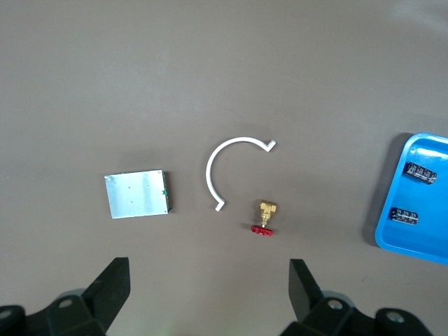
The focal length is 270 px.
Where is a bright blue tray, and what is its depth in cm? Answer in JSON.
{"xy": [423, 239], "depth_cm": 61.5}
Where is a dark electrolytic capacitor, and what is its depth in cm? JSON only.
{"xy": [400, 215], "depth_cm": 58.6}
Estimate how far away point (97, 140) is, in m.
0.62
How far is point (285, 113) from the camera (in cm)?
59.3
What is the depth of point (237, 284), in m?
0.65
